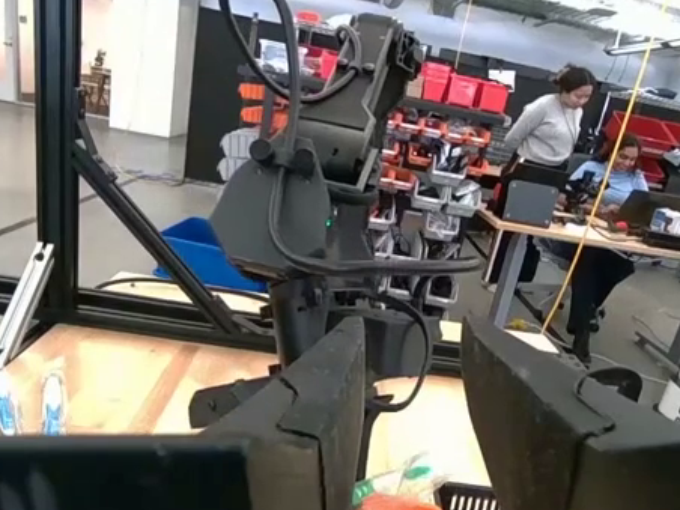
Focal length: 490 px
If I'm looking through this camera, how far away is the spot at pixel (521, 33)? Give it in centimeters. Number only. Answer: 459.4
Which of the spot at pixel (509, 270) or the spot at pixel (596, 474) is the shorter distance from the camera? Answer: spot at pixel (596, 474)
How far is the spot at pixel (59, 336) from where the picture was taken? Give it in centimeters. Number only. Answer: 60.9
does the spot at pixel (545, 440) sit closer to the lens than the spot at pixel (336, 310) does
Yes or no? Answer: Yes.
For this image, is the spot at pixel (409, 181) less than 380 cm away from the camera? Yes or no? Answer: Yes.
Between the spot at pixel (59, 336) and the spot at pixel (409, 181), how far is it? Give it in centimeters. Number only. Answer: 176.6
